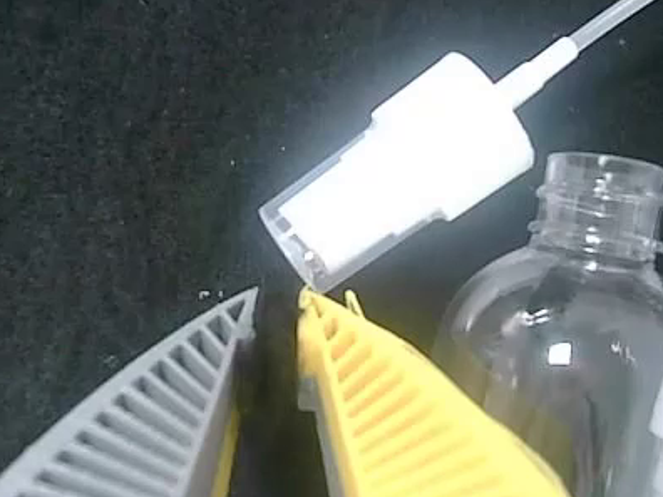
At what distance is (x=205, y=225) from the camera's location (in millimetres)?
135

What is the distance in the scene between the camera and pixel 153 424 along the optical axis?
10.1cm

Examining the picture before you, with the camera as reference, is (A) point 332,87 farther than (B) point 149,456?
Yes

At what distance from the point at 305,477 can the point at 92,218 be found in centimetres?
5.9

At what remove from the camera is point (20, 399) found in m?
0.134

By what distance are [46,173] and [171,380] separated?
0.163 ft

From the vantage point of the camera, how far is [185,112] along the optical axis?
13.5 centimetres

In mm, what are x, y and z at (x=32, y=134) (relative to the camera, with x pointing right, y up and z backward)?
(-53, 20, -135)

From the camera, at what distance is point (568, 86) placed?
0.138 metres

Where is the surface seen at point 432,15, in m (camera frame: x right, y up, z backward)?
(0.019, 0.043, -0.137)

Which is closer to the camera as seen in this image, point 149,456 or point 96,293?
point 149,456

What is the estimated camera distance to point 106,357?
0.135m

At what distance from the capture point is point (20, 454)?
0.445 ft

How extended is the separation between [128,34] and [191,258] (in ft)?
0.137

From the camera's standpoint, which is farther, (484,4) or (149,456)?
(484,4)

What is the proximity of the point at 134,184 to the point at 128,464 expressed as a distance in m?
0.056

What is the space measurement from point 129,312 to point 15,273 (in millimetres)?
21

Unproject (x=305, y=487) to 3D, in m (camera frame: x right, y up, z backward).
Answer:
(-0.004, -0.042, -0.136)

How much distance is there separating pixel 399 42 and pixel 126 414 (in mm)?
79

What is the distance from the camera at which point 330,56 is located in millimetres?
136

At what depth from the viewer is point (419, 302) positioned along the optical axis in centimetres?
13.7
